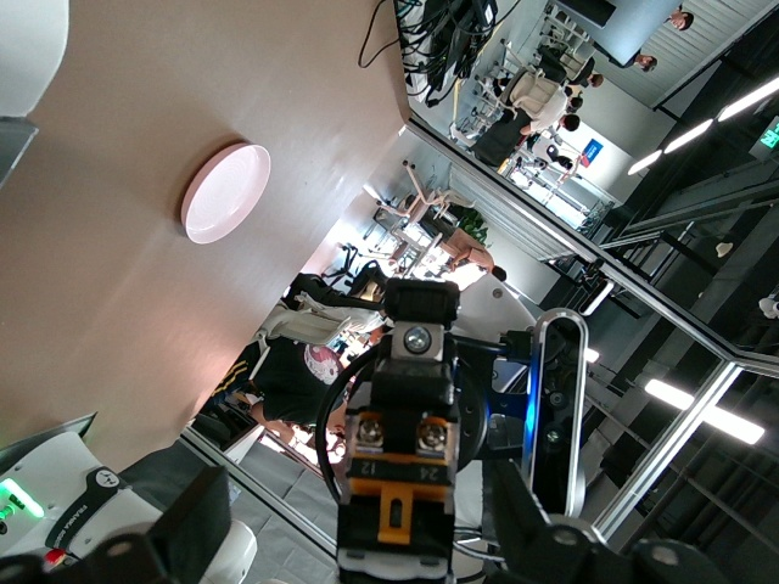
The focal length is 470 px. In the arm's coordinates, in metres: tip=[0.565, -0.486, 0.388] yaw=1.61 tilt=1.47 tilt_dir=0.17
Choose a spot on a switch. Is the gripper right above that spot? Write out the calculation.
Switch: pixel (402, 487)
Spot straight below the gripper: left of the picture
Offset right in the picture: about 0.009 m
Offset up in the picture: about 0.014 m
Picture right, in the arm's axes = (cos(yaw), sin(yaw)) = (cos(1.61), sin(1.61)) = (-0.039, 0.999)
Picture up, in the arm's axes = (-sin(yaw), cos(yaw)) = (-0.999, -0.039)
Move = offset right * picture right + offset up * picture up = 0.009 * (-0.039, 0.999) + 0.014 * (-0.999, -0.039) = (-0.014, 0.008) m
New position = tip + move = (0.565, -0.486) + (-0.014, 0.008) = (0.551, -0.478) m
Length of the move = sqrt((-0.014)^2 + 0.008^2) = 0.016 m
Lined up (within 0.02 m)? 0.016 < 0.02, so yes
